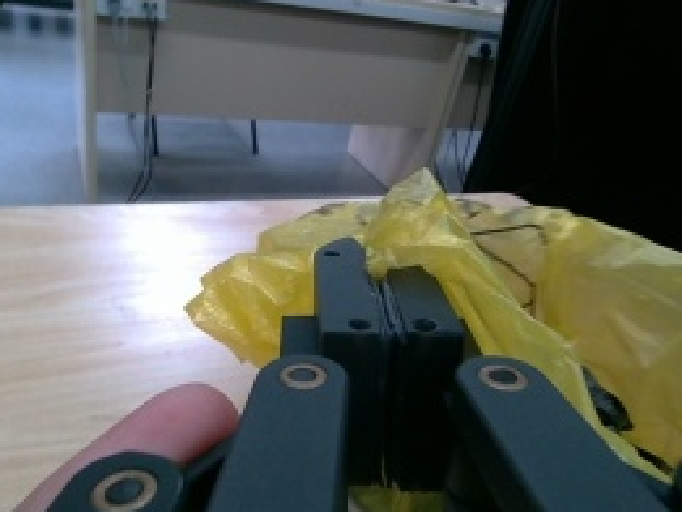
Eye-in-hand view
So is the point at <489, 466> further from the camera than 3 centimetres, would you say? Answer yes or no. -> yes
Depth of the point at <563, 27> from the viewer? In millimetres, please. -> 1354 millimetres
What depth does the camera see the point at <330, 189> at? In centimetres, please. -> 218.4 centimetres
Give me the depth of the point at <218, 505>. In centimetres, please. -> 5.1 centimetres
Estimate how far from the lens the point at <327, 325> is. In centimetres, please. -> 8.3 centimetres
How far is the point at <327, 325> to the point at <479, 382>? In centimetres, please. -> 2.3 centimetres
